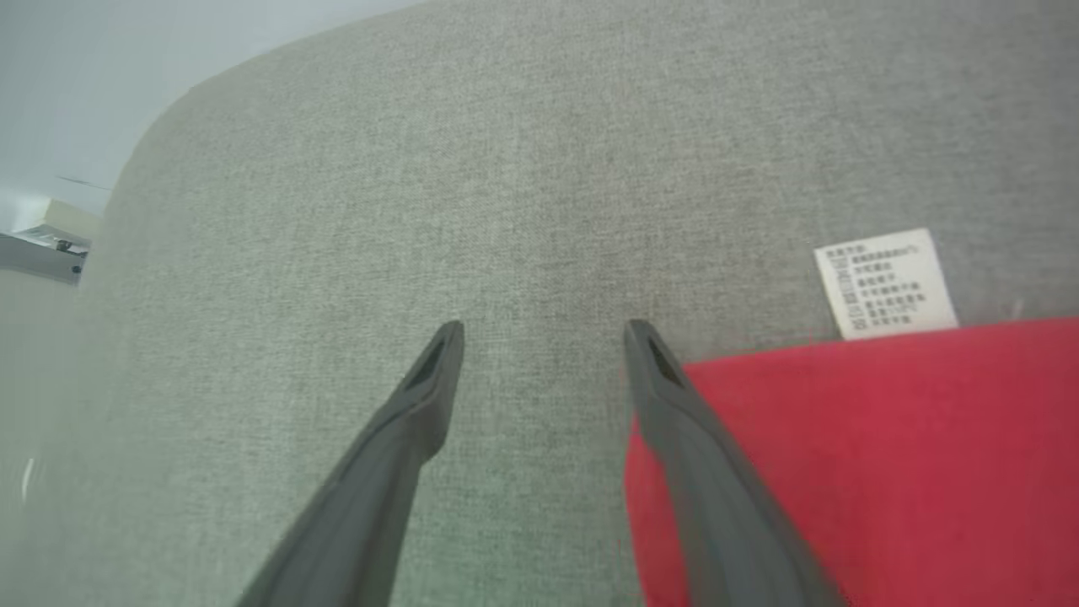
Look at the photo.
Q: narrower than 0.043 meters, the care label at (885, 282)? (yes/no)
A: Yes
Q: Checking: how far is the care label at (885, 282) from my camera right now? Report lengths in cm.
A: It's about 9.7 centimeters away.
